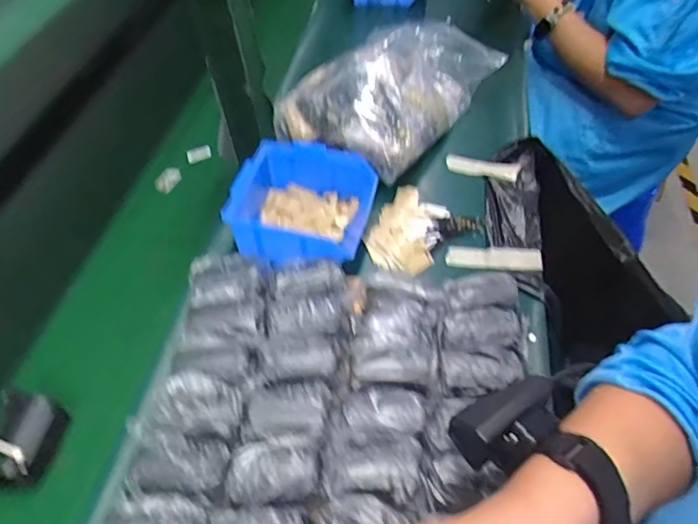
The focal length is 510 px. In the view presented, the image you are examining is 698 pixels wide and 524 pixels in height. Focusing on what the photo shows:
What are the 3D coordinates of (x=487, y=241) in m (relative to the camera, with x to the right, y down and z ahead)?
(0.154, -0.022, 0.565)

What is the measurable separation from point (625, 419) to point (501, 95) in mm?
543

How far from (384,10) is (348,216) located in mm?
495

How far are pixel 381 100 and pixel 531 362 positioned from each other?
1.127ft

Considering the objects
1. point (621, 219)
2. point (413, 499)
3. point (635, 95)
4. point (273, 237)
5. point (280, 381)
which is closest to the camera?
point (413, 499)

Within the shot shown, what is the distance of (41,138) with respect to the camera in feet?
2.416

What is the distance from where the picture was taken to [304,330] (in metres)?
0.446

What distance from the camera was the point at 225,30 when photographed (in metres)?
0.486

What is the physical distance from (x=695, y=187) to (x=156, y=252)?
1.707 meters

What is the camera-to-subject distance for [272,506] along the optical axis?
1.185ft

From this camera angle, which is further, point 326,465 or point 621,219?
point 621,219

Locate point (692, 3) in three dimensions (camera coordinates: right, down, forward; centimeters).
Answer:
(49.1, -37.1, 72.8)

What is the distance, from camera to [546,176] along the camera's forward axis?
626 mm

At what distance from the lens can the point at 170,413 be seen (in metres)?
0.397

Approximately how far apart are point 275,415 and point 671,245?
62.32 inches

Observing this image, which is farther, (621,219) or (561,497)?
(621,219)

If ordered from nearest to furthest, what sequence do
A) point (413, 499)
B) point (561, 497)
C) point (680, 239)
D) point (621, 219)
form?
point (561, 497) < point (413, 499) < point (621, 219) < point (680, 239)

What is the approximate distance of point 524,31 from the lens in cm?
96.6

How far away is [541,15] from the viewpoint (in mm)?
836

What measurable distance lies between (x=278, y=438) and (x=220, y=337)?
106mm

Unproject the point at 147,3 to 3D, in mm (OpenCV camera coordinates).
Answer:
(-406, -521, 1023)

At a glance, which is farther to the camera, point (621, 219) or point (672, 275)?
point (672, 275)

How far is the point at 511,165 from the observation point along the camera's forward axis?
63.1cm
